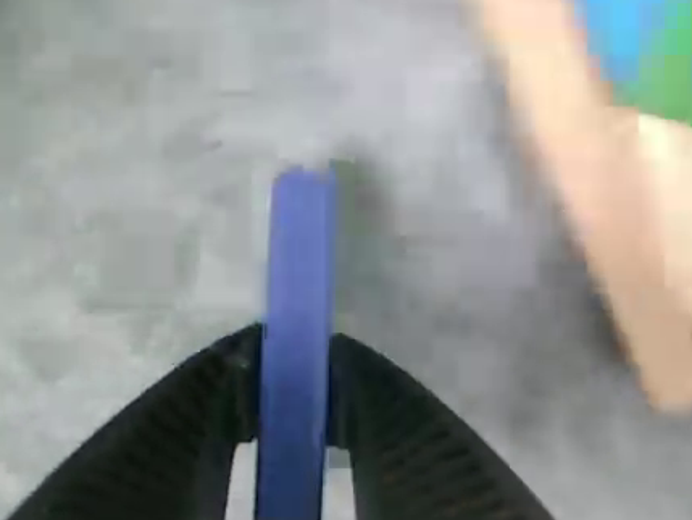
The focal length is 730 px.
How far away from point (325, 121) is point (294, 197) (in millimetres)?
13

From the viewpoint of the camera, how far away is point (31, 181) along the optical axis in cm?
11.6

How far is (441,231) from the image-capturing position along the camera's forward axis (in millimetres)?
122

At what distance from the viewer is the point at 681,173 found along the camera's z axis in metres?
0.113

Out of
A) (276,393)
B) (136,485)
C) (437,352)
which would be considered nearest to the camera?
(136,485)

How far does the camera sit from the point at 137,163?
0.375 ft

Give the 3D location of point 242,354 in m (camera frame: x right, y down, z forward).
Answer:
(-0.016, 0.015, 0.114)

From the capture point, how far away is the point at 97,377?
0.136 metres

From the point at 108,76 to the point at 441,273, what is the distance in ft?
0.204

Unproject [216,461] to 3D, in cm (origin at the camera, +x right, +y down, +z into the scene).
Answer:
(-1.7, 2.7, 10.0)

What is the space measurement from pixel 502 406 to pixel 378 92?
0.066 metres

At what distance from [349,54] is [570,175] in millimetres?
36

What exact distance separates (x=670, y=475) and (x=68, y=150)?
130 mm

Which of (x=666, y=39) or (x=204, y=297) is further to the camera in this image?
(x=204, y=297)

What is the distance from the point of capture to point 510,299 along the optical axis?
0.422 ft

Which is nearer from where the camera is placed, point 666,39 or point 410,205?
point 666,39

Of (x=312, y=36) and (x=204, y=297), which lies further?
(x=204, y=297)

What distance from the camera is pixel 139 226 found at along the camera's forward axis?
120 mm

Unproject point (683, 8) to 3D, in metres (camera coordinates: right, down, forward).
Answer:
(0.042, -0.032, 0.093)

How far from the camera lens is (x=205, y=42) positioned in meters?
0.104

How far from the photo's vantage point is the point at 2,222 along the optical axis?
0.119 meters

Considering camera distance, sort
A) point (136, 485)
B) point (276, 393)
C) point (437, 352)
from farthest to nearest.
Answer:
point (437, 352)
point (276, 393)
point (136, 485)

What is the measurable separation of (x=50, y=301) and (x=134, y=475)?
49 millimetres
